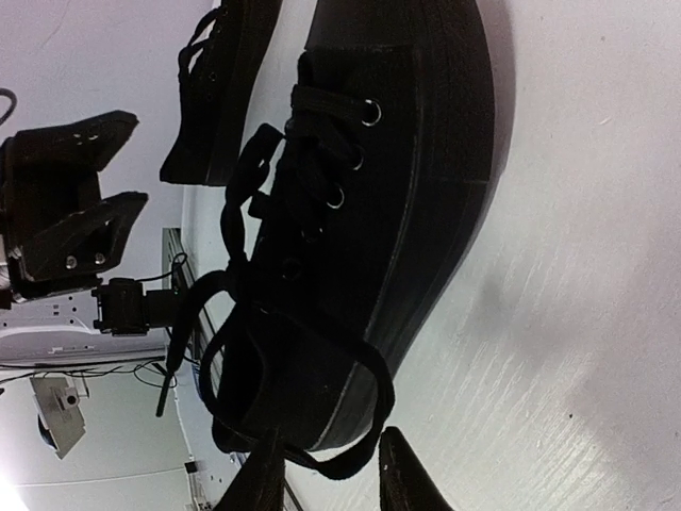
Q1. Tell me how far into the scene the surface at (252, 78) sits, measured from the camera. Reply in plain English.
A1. The depth of the surface at (252, 78) is 30.4 centimeters.

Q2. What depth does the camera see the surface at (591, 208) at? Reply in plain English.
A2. The photo places the surface at (591, 208) at a depth of 8.7 centimeters.

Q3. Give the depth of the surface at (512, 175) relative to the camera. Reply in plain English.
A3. Relative to the camera, the surface at (512, 175) sits at a depth of 10.9 centimeters.

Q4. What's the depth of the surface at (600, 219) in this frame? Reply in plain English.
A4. Looking through the camera, the surface at (600, 219) is about 8.4 centimeters away.

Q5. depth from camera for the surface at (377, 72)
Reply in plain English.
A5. The camera sees the surface at (377, 72) at a depth of 10.2 centimeters.

